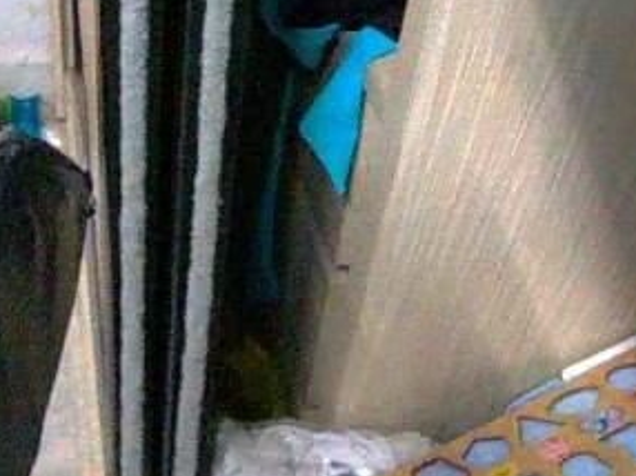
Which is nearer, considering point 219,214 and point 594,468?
point 219,214

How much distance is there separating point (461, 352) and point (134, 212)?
0.252 meters

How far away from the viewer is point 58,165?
0.091 m

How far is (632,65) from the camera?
17.78 inches

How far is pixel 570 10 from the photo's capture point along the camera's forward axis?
0.418 m

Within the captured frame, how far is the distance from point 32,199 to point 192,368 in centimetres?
40.8

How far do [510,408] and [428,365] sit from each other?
0.063 meters

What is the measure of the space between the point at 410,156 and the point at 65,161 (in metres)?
0.369

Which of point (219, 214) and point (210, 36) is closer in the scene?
point (210, 36)

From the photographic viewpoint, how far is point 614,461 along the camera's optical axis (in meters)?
0.531

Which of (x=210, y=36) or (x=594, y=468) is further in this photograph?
(x=594, y=468)

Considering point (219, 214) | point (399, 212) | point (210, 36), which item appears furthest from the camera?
point (399, 212)

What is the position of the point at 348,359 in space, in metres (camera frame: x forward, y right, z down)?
(0.571, 0.018, 0.074)

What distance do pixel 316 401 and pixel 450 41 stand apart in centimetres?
31.6

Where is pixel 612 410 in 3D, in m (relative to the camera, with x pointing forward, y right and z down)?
(0.570, 0.180, 0.104)

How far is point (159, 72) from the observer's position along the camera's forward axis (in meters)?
0.370

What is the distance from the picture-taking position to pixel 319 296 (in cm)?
62.3

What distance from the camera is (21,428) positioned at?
0.270 ft

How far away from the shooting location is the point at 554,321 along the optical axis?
23.09 inches

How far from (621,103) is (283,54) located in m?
0.197

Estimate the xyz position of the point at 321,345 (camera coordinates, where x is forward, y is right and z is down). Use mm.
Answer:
(625, 2, 72)

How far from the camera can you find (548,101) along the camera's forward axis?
1.482 ft

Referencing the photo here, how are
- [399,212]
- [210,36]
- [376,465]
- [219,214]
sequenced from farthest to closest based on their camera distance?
[376,465], [399,212], [219,214], [210,36]
